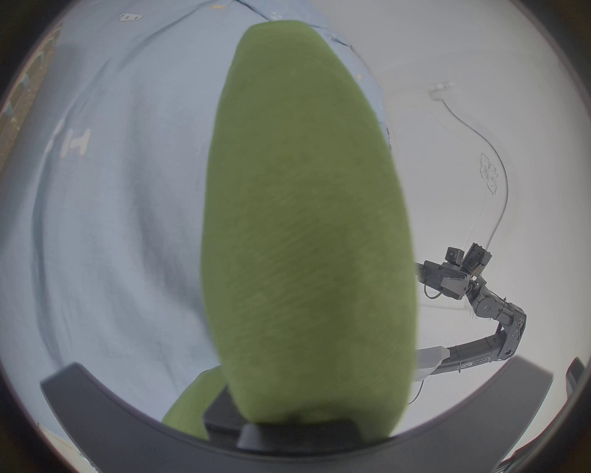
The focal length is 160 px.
The range from the camera to the spot at (182, 349) is 12 cm.
Along the optical axis, the spot at (418, 244) is offset behind the spot at (186, 113) by 59 cm.
Relative to the camera, the spot at (407, 136) sits at a depth of 77 cm.
When the spot at (198, 340) and the spot at (428, 235) are compared by distance to the camera, the closer is the spot at (198, 340).
The spot at (183, 170) has a depth from the camera of 13 cm.
